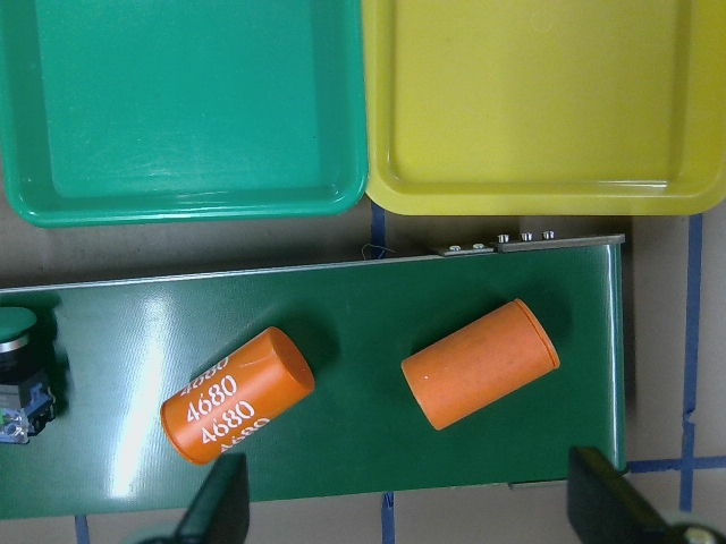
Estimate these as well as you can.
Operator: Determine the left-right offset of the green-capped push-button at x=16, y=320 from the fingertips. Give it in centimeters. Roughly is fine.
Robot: Left 23 centimeters.
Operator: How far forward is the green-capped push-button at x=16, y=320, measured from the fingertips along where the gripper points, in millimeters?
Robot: About 167 millimeters.
